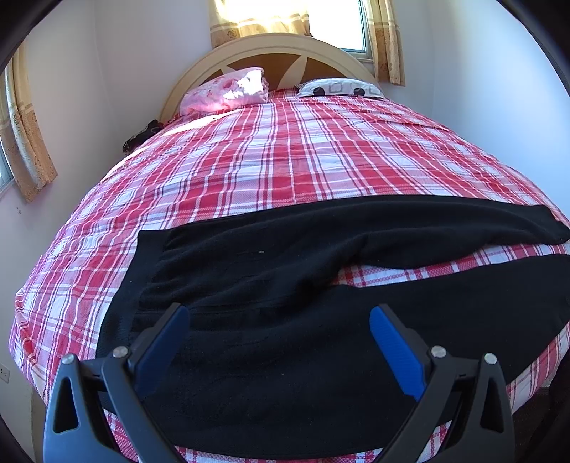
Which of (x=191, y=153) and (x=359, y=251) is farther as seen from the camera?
(x=191, y=153)

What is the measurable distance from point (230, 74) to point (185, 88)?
1.804 feet

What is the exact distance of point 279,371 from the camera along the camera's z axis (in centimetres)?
15.3

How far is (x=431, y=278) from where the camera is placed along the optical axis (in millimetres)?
168

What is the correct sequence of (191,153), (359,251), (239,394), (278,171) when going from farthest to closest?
(191,153) > (278,171) > (359,251) > (239,394)

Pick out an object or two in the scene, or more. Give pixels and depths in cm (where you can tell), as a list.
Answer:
- curved headboard [270, 49]
- red plaid cover [285, 160]: 43.7 cm
- pink pillow [228, 90]: 100.9 cm
- white patterned pillow [338, 87]: 111.0 cm

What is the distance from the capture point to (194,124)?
0.935 metres

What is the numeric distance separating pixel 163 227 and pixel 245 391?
0.932ft

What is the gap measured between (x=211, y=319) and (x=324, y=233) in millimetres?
152

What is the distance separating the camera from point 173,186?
41.5 centimetres

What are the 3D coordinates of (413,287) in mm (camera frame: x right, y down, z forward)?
(122, 40, 168)

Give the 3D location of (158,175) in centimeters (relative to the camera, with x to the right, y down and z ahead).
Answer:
(-31.2, -17.5, 48.4)

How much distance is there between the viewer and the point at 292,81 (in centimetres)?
135.4

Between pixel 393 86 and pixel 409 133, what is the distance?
138.1cm

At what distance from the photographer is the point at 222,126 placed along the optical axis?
2.551 feet

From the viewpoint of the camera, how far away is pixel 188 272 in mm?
240

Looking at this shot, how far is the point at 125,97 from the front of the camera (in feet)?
4.074

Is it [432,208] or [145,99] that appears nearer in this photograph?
[432,208]
